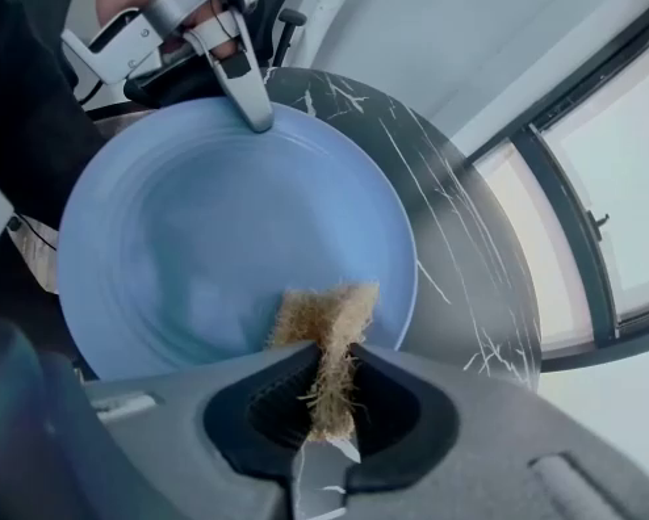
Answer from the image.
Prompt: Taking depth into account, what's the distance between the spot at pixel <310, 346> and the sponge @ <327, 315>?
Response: Estimated: 2.0 cm.

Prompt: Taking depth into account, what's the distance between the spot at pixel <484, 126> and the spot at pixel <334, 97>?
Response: Estimated: 52.4 cm.

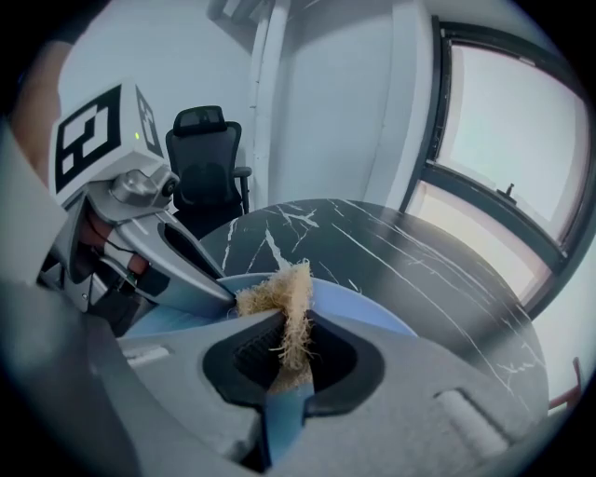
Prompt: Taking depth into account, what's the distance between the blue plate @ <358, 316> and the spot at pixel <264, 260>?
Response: Estimated: 13.5 cm.

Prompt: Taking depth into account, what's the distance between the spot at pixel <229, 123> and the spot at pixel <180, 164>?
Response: Estimated: 40.8 cm.

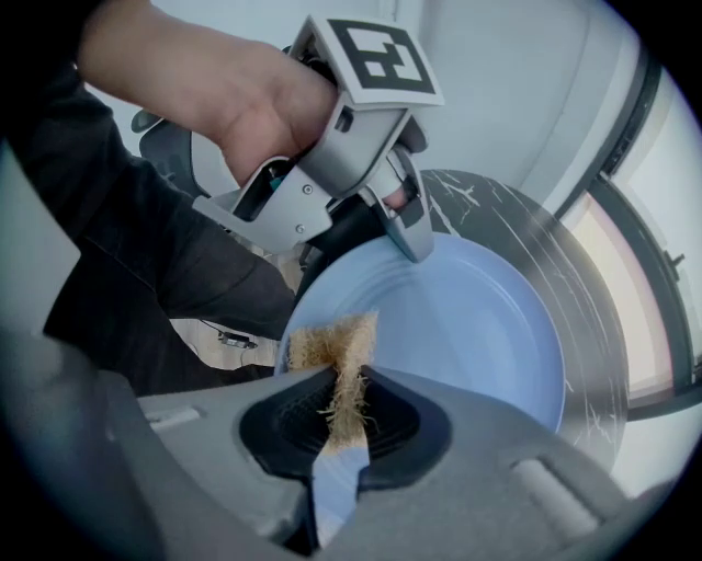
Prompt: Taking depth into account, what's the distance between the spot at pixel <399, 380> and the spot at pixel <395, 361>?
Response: Estimated: 5.6 cm.

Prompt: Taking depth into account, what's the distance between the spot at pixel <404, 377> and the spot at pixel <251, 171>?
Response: Estimated: 14.7 cm.

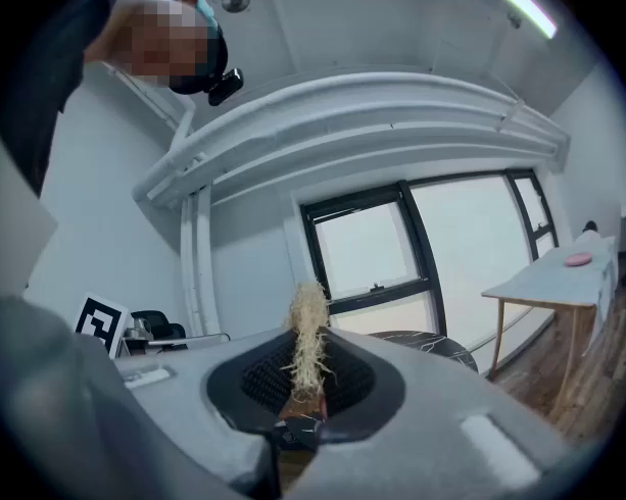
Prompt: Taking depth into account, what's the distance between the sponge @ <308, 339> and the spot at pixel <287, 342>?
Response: Estimated: 1.5 cm.

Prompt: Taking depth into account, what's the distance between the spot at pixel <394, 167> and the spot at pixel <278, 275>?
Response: Estimated: 113.0 cm.

